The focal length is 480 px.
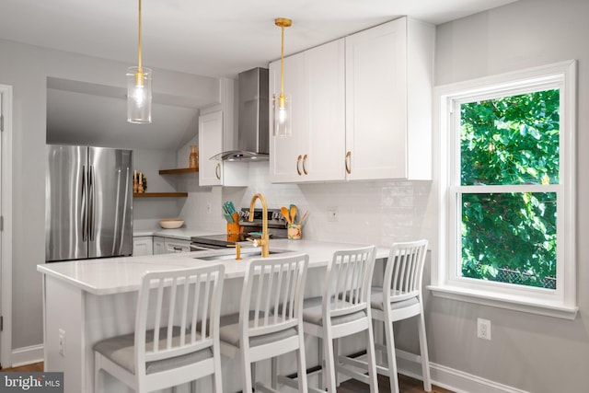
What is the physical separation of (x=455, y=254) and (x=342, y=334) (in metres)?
1.14

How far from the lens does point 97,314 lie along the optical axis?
2.34m

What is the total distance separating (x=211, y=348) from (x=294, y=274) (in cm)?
58

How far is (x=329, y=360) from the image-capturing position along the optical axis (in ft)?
8.81

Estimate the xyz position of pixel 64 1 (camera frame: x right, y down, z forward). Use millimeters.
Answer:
(-1435, -1220, 3004)

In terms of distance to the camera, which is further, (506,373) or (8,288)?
(8,288)

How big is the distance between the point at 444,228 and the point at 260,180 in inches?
85.0

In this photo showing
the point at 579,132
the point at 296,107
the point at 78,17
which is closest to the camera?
the point at 579,132

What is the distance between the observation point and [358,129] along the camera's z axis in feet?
11.8

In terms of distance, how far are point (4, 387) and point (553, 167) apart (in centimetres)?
365

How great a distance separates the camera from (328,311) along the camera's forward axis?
107 inches

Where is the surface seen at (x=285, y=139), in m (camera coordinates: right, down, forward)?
(-0.08, -0.50, 4.20)

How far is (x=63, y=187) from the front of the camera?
4.26 meters

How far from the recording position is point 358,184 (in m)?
3.98

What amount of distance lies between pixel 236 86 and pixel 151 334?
10.6 ft

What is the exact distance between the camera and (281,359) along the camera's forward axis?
310 cm

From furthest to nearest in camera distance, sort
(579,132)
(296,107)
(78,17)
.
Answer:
(296,107), (78,17), (579,132)

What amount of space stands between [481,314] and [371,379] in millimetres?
891

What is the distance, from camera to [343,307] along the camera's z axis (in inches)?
111

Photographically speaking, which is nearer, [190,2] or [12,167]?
[190,2]

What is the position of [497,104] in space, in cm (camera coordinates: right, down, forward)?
(137, -62, 325)

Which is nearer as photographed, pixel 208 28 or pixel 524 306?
pixel 524 306

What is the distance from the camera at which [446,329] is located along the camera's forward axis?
3.38m
